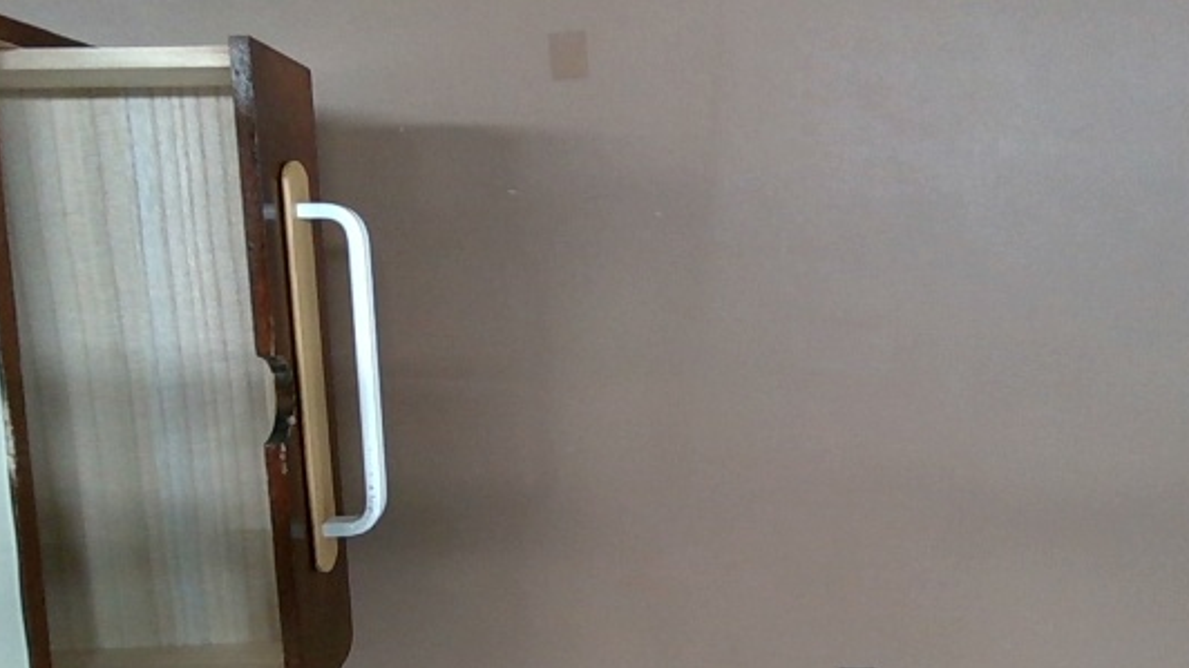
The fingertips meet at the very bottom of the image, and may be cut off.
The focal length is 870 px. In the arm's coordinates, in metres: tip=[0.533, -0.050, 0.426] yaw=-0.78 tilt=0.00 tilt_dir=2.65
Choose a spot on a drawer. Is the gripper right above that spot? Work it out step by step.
Drawer: at (141, 401)
Where the gripper would land: (619, 341)
Offset right in the image ≈ -0.243 m
Offset up in the image ≈ -0.008 m
Image right, in the arm's axes = (cos(yaw), sin(yaw)) = (cos(-0.78), sin(-0.78)) = (0.711, -0.703)
Image up, in the arm's axes = (-sin(yaw), cos(yaw)) = (0.703, 0.711)
Move = offset right · image right + offset up · image up = -0.243 · (0.711, -0.703) + (-0.008) · (0.703, 0.711) = (-0.178, 0.165) m
New position = tip + move = (0.533, -0.050) + (-0.178, 0.165) = (0.355, 0.115) m
Length of the move = √((-0.178)² + 0.165²) = 0.243 m
Lined up (within 0.02 m)? 0.243 ≥ 0.02, so no
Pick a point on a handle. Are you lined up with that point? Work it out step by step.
Handle: at (365, 369)
Where the gripper would land: (619, 341)
Offset right in the image ≈ -0.124 m
Offset up in the image ≈ 0.008 m, after correcting for the viewing angle (in raw pixels, the point is below the landing spot)
Image right, in the arm's axes = (cos(yaw), sin(yaw)) = (cos(-0.78), sin(-0.78)) = (0.711, -0.703)
Image up, in the arm's axes = (-sin(yaw), cos(yaw)) = (0.703, 0.711)
Move = offset right · image right + offset up · image up = -0.124 · (0.711, -0.703) + 0.008 · (0.703, 0.711) = (-0.083, 0.093) m
New position = tip + move = (0.533, -0.050) + (-0.083, 0.093) = (0.450, 0.043) m
Length of the move = √((-0.083)² + 0.093²) = 0.125 m
Lined up (within 0.02 m)? 0.125 ≥ 0.02, so no
